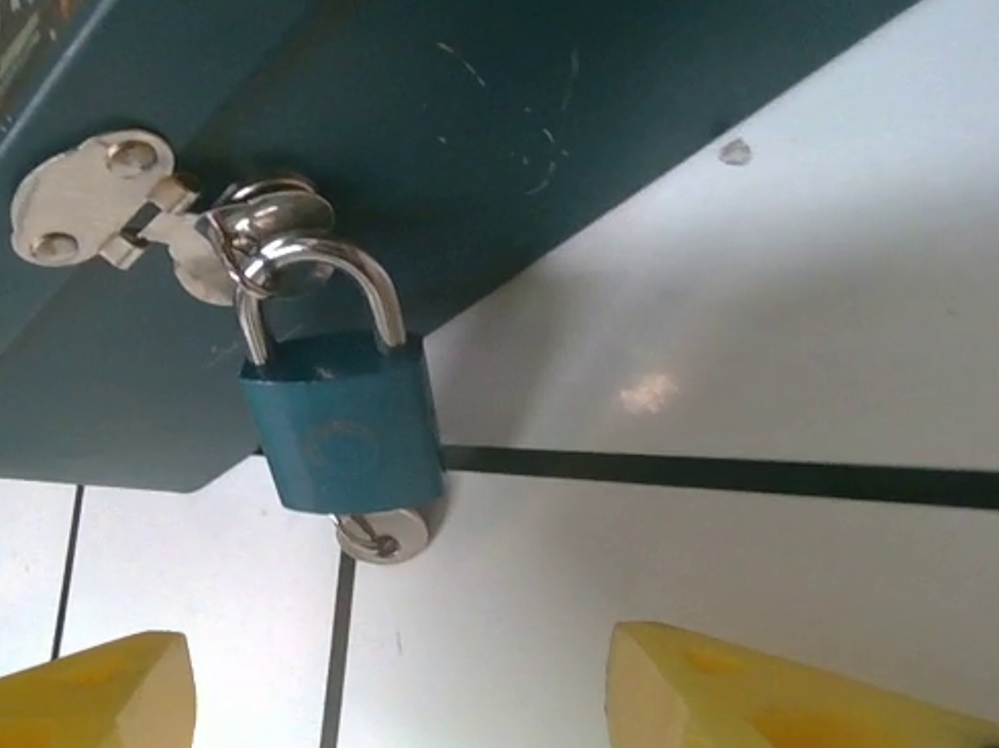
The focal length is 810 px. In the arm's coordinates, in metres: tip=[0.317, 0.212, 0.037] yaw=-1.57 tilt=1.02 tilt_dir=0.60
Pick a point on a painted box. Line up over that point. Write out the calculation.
Painted box: at (588, 60)
Going straight down, the gripper lands at: (528, 662)
Gap right in the picture ≈ 0.034 m
Gap up in the picture ≈ 0.064 m
Picture right, in the arm's axes = (cos(yaw), sin(yaw)) = (cos(-1.57), sin(-1.57)) = (0.001, -1.000)
Picture up, in the arm's axes = (-sin(yaw), cos(yaw)) = (1.000, 0.001)
Move = gap right * picture right + gap up * picture up = 0.034 * (0.001, -1.000) + 0.064 * (1.000, 0.001) = (0.064, -0.034) m
New position = tip + move = (0.317, 0.212) + (0.064, -0.034) = (0.381, 0.178) m
Distance to move = sqrt(0.064^2 + (-0.034)^2) = 0.072 m
Already lined up (within 0.02 m)? 0.072 >= 0.02, so no
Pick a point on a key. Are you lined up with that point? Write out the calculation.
Key: at (384, 532)
Going straight down, the gripper lands at: (528, 662)
Gap right in the picture ≈ -0.020 m
Gap up in the picture ≈ 0.019 m
Picture right, in the arm's axes = (cos(yaw), sin(yaw)) = (cos(-1.57), sin(-1.57)) = (0.001, -1.000)
Picture up, in the arm's axes = (-sin(yaw), cos(yaw)) = (1.000, 0.001)
Move = gap right * picture right + gap up * picture up = -0.020 * (0.001, -1.000) + 0.019 * (1.000, 0.001) = (0.019, 0.020) m
New position = tip + move = (0.317, 0.212) + (0.019, 0.020) = (0.336, 0.232) m
Distance to move = sqrt(0.019^2 + 0.020^2) = 0.028 m
Lined up (within 0.02 m)? 0.028 >= 0.02, so no
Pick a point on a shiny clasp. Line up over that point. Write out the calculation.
Shiny clasp: at (121, 212)
Going straight down, the gripper lands at: (528, 662)
Gap right in the picture ≈ -0.005 m
Gap up in the picture ≈ 0.047 m
Picture right, in the arm's axes = (cos(yaw), sin(yaw)) = (cos(-1.57), sin(-1.57)) = (0.001, -1.000)
Picture up, in the arm's axes = (-sin(yaw), cos(yaw)) = (1.000, 0.001)
Move = gap right * picture right + gap up * picture up = -0.005 * (0.001, -1.000) + 0.047 * (1.000, 0.001) = (0.047, 0.005) m
New position = tip + move = (0.317, 0.212) + (0.047, 0.005) = (0.364, 0.217) m
Distance to move = sqrt(0.047^2 + 0.005^2) = 0.047 m
Already lined up (within 0.02 m)? 0.047 >= 0.02, so no
